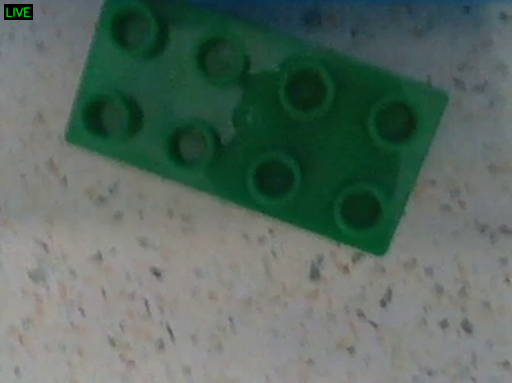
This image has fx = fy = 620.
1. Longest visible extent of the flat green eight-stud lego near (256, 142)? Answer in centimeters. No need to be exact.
6 centimetres
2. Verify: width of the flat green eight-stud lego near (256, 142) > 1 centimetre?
yes
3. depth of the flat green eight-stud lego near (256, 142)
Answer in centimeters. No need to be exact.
11 centimetres
